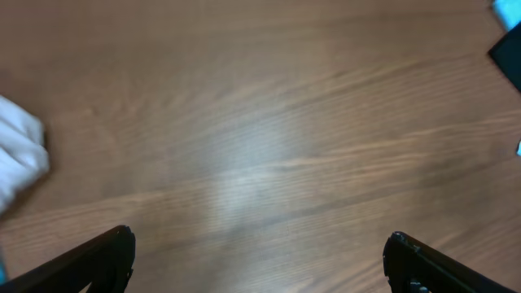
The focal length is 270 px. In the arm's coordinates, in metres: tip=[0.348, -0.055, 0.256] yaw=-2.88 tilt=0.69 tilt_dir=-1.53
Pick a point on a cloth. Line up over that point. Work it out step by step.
Cloth: pixel (24, 158)
Where the gripper would land: (225, 214)
Error right in the picture ≈ -0.204 m
Error up in the picture ≈ 0.056 m
Picture right, in the arm's axes = (cos(yaw), sin(yaw)) = (cos(-2.88), sin(-2.88)) = (-0.966, -0.259)
Picture up, in the arm's axes = (-sin(yaw), cos(yaw)) = (0.259, -0.966)
Move = error right × picture right + error up × picture up = -0.204 × (-0.966, -0.259) + 0.056 × (0.259, -0.966) = (0.212, -0.001) m
New position = tip + move = (0.348, -0.055) + (0.212, -0.001) = (0.560, -0.056) m
Distance to move = √(0.212² + (-0.001)²) = 0.212 m
Lined up to begin with (within 0.02 m)? 0.212 ≥ 0.02, so no
